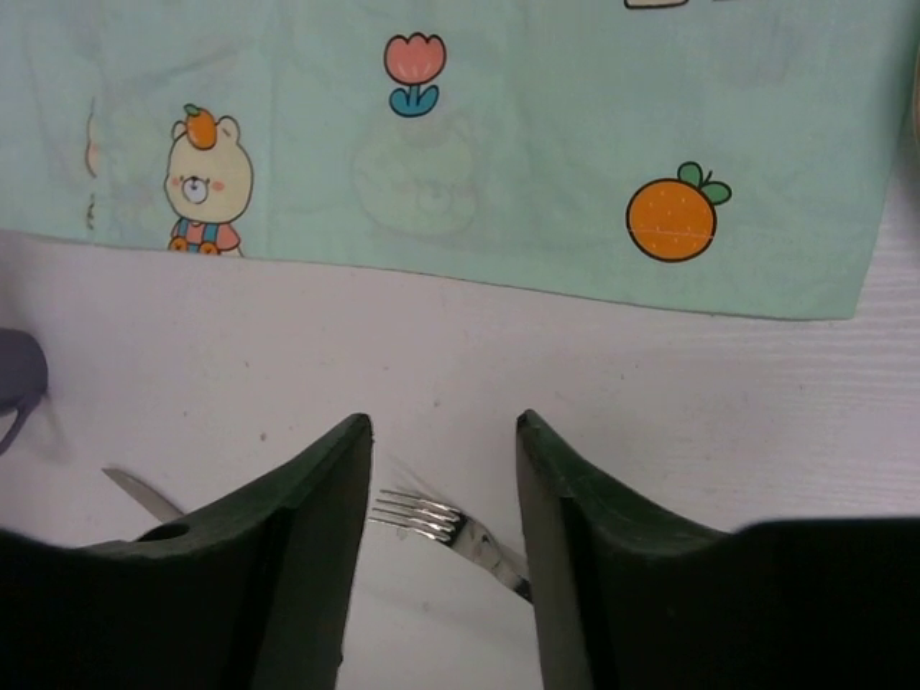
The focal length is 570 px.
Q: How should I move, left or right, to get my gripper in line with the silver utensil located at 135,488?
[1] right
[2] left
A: [2] left
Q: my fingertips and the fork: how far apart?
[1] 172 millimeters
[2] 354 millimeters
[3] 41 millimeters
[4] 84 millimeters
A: [1] 172 millimeters
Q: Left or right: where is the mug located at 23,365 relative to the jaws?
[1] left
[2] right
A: [1] left
